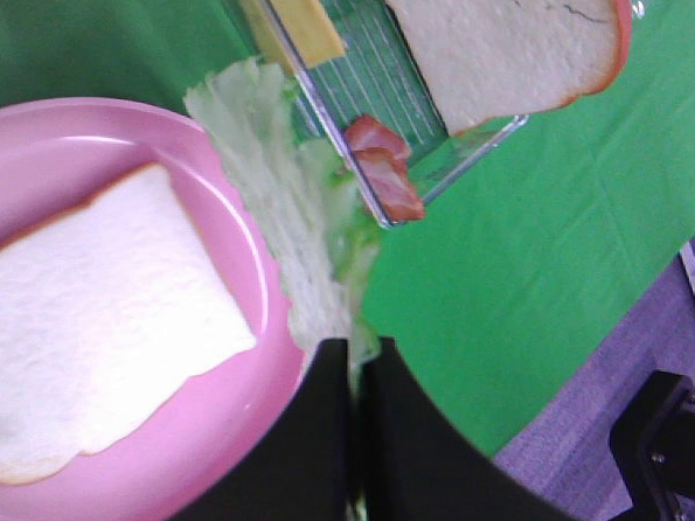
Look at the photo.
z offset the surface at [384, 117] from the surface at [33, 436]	11.3 centimeters
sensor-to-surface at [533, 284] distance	44.5 centimeters
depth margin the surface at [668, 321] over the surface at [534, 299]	130.9 centimeters
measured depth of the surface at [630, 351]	165.7 centimeters
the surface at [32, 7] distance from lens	25.8 centimeters
